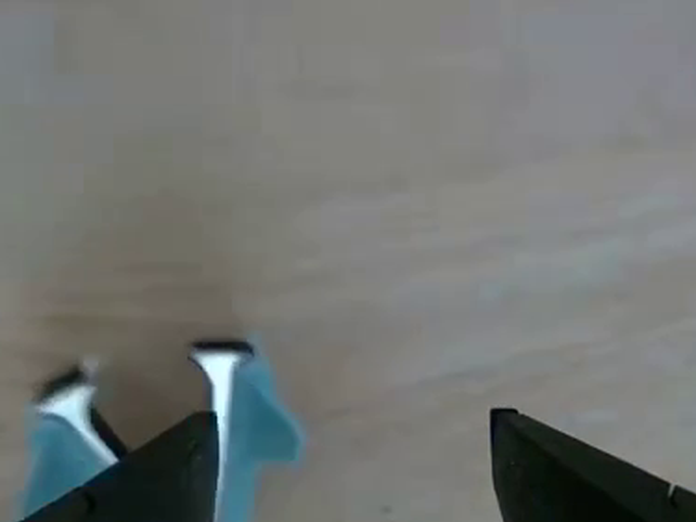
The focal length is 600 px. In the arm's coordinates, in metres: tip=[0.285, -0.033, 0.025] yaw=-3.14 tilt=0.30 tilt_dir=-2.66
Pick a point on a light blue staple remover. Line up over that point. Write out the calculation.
Light blue staple remover: pixel (236, 431)
Where the gripper would land: (304, 379)
Error right in the image ≈ -0.017 m
Error up in the image ≈ -0.009 m
Image right, in the arm's axes = (cos(yaw), sin(yaw)) = (cos(-3.14), sin(-3.14)) = (-1.000, -0.002)
Image up, in the arm's axes = (-sin(yaw), cos(yaw)) = (0.002, -1.000)
Move = error right * image right + error up * image up = -0.017 * (-1.000, -0.002) + (-0.009) * (0.002, -1.000) = (0.017, 0.009) m
New position = tip + move = (0.285, -0.033) + (0.017, 0.009) = (0.302, -0.024) m
Distance to move = sqrt(0.017^2 + 0.009^2) = 0.019 m
Lined up to begin with (within 0.02 m)? 0.019 < 0.02, so yes
